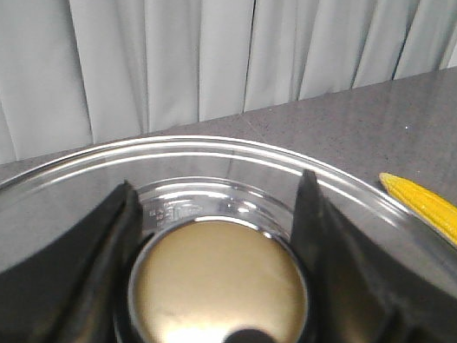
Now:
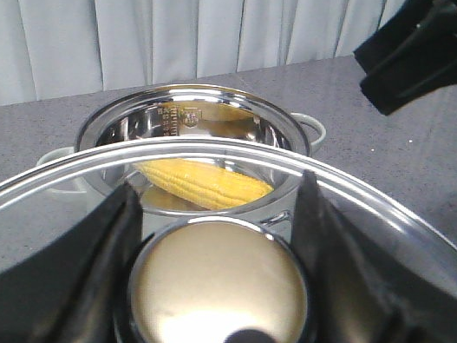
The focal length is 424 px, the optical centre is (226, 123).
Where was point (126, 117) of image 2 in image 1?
hidden
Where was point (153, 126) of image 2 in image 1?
hidden
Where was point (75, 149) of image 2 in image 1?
hidden
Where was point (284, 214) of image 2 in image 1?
out of view
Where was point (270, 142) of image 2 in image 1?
hidden
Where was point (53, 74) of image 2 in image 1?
[34, 131]
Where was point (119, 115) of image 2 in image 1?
hidden
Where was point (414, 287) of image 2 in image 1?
on the gripper
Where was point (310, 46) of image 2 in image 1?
[325, 77]
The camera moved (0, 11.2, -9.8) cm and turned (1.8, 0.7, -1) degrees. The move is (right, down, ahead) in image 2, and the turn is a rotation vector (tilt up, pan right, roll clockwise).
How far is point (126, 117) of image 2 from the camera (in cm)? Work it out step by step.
In image 1: hidden, so can't triangulate
Depth ≈ 47.6 cm
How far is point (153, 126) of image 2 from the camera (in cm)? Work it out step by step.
In image 1: hidden, so can't triangulate
Depth ≈ 50.5 cm
